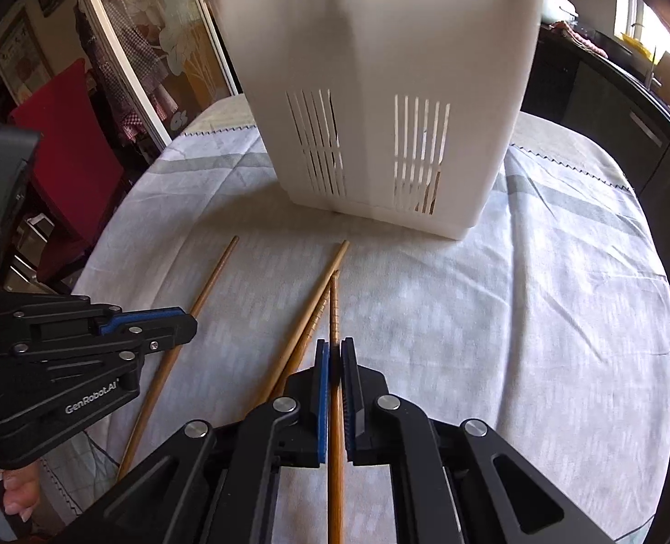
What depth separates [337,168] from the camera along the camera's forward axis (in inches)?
6.12

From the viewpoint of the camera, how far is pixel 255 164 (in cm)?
24.1

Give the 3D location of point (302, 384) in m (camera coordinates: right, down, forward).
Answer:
(-0.011, 0.038, 0.090)

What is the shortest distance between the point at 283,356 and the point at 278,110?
0.438ft

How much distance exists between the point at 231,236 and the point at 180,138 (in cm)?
22.8

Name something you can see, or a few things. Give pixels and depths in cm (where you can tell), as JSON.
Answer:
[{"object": "red chair", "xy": [67, 159]}, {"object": "ridged chopstick", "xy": [333, 300], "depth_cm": 15.8}]

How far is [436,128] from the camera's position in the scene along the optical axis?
4.22 inches

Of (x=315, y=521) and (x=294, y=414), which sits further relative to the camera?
(x=315, y=521)

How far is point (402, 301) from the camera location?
15.8 cm

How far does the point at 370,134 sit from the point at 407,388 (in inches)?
5.07

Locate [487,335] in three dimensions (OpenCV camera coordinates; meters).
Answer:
(0.087, 0.035, 0.140)

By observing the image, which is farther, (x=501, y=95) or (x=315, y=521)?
(x=315, y=521)

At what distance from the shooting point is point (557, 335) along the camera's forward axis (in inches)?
5.14

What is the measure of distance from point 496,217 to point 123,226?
346 mm

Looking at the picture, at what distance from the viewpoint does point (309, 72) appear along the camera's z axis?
0.336 feet

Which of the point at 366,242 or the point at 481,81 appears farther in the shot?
the point at 366,242

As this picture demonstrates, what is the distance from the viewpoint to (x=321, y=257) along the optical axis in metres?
0.180

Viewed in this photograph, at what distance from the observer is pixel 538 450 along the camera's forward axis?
10.0 centimetres
